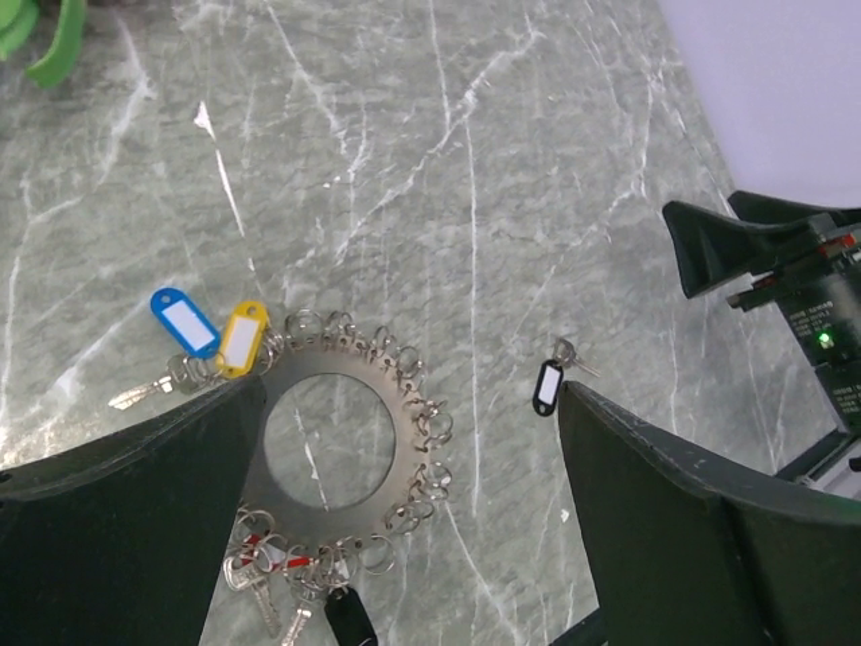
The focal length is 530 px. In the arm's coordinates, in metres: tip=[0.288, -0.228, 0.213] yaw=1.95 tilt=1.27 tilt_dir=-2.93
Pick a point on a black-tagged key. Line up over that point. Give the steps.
Black-tagged key: pixel (548, 384)
Where the gripper would land: (262, 454)
Error right in the image ≈ 0.216 m
Error up in the image ≈ 0.070 m
Image right, in the arm's axes = (cos(yaw), sin(yaw)) = (cos(1.95), sin(1.95)) = (-0.370, 0.929)
Image up, in the arm's axes = (-sin(yaw), cos(yaw)) = (-0.929, -0.370)
Move = error right × image right + error up × image up = 0.216 × (-0.370, 0.929) + 0.070 × (-0.929, -0.370) = (-0.145, 0.175) m
Target = tip + move = (0.288, -0.228) + (-0.145, 0.175) = (0.143, -0.053) m
Length of the move = √((-0.145)² + 0.175²) = 0.227 m
Lined up before moving (within 0.02 m)? 0.227 ≥ 0.02, so no
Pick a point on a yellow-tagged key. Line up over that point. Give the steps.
Yellow-tagged key: pixel (249, 319)
Where the gripper would land: (262, 454)
Error right in the image ≈ -0.019 m
Error up in the image ≈ 0.079 m
Image right, in the arm's axes = (cos(yaw), sin(yaw)) = (cos(1.95), sin(1.95)) = (-0.370, 0.929)
Image up, in the arm's axes = (-sin(yaw), cos(yaw)) = (-0.929, -0.370)
Move = error right × image right + error up × image up = -0.019 × (-0.370, 0.929) + 0.079 × (-0.929, -0.370) = (-0.066, -0.047) m
Target = tip + move = (0.288, -0.228) + (-0.066, -0.047) = (0.222, -0.275) m
Length of the move = √((-0.066)² + (-0.047)²) = 0.081 m
Lined up before moving (within 0.02 m)? 0.081 ≥ 0.02, so no
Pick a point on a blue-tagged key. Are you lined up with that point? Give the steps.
Blue-tagged key: pixel (178, 312)
Where the gripper would land: (262, 454)
Error right in the image ≈ -0.060 m
Error up in the image ≈ 0.078 m
Image right, in the arm's axes = (cos(yaw), sin(yaw)) = (cos(1.95), sin(1.95)) = (-0.370, 0.929)
Image up, in the arm's axes = (-sin(yaw), cos(yaw)) = (-0.929, -0.370)
Move = error right × image right + error up × image up = -0.060 × (-0.370, 0.929) + 0.078 × (-0.929, -0.370) = (-0.050, -0.085) m
Target = tip + move = (0.288, -0.228) + (-0.050, -0.085) = (0.238, -0.313) m
Length of the move = √((-0.050)² + (-0.085)²) = 0.099 m
Lined up (within 0.02 m)? 0.099 ≥ 0.02, so no
